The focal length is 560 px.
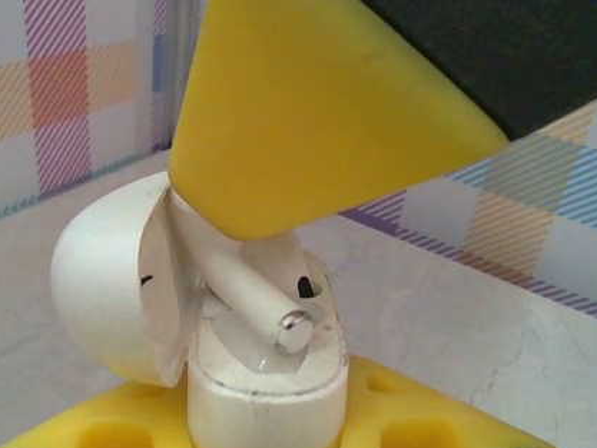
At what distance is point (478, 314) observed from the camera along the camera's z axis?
0.609m

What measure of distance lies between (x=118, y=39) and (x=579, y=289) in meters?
0.664

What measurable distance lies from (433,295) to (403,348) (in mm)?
104

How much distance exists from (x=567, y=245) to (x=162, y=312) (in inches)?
27.55

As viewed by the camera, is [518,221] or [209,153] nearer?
[209,153]

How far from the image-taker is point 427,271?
66.5 centimetres

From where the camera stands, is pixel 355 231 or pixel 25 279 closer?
pixel 25 279

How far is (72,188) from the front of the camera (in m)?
0.751

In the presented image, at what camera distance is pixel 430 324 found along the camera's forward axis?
0.583 m

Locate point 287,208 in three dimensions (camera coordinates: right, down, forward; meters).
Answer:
(-0.001, -0.002, 0.067)

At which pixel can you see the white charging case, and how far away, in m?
[267,391], 0.062 m

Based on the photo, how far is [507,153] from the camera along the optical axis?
0.674 meters

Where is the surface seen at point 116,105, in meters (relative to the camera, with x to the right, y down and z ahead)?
(-0.258, -0.169, 0.774)

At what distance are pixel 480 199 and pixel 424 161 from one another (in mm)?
689

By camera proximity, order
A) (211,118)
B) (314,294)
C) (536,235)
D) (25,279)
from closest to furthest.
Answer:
(211,118), (314,294), (25,279), (536,235)

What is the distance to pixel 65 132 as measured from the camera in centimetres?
70.7

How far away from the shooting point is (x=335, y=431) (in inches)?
2.63

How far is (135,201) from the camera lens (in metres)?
0.071
